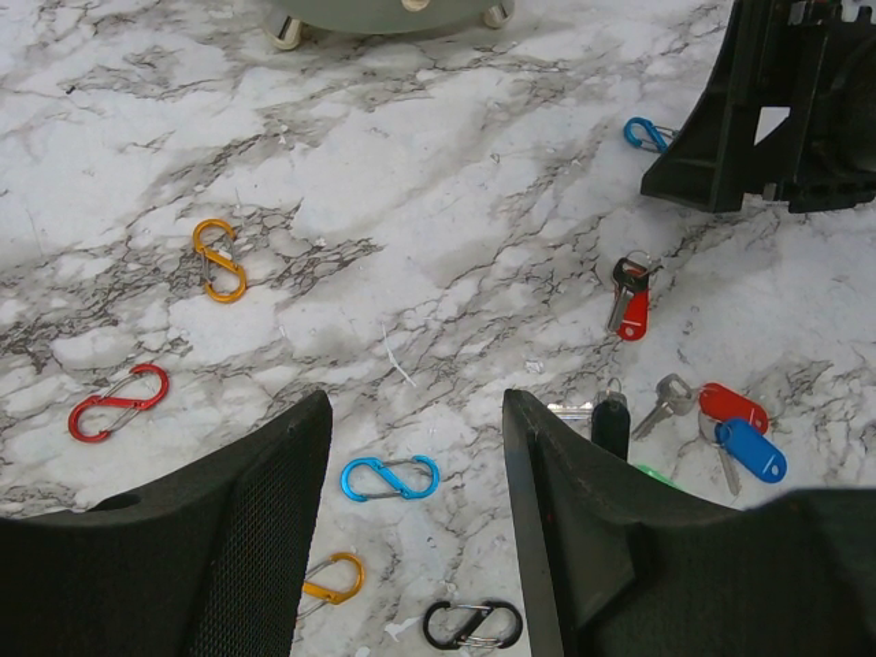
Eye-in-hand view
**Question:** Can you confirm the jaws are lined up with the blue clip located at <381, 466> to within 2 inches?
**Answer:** no

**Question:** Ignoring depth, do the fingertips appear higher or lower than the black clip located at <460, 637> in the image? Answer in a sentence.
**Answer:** The fingertips are higher in the image.

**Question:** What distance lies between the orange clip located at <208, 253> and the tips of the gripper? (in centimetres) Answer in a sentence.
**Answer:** Measured from the fingertips, the orange clip located at <208, 253> is 20.9 centimetres away.

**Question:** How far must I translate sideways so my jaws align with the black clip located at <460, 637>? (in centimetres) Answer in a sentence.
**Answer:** The left/right gap between the gripper fingers and the black clip located at <460, 637> measures 1.6 centimetres to the right.

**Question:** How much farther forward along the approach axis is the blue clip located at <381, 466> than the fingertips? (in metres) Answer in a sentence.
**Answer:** The forward distance from the fingertips along the gripper's axis to the blue clip located at <381, 466> is 0.048 metres.

